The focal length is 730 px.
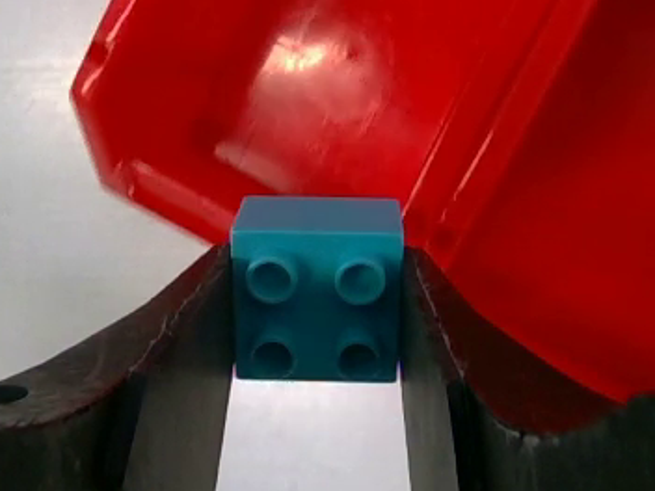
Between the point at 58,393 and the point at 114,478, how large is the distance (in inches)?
0.46

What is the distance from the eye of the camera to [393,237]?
0.440ft

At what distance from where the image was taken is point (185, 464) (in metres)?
0.10

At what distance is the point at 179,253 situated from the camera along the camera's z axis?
1.030 ft

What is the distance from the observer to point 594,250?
0.27 m

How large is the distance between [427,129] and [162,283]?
0.13 m

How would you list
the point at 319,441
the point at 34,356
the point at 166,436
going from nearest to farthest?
the point at 166,436, the point at 319,441, the point at 34,356

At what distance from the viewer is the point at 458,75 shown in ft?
0.89

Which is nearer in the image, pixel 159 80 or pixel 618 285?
pixel 159 80

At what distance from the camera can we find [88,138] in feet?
0.82

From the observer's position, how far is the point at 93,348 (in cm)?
9.5

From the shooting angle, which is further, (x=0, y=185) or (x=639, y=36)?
(x=0, y=185)

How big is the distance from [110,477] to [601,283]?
0.778 ft

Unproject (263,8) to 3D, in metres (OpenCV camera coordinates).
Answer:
(-0.026, -0.094, 0.283)

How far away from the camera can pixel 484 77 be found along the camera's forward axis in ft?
0.65

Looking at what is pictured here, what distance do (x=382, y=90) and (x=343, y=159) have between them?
3.1 cm

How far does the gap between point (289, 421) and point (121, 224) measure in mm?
110

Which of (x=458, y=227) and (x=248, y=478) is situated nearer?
(x=458, y=227)

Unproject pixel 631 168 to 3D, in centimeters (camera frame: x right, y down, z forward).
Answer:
(11.2, -2.8, 26.5)

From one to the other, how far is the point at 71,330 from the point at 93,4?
5.62 inches

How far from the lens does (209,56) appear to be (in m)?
0.27

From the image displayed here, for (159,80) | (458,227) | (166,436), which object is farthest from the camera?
(159,80)

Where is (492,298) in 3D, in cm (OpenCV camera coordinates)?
(6.4, 2.0, 28.5)
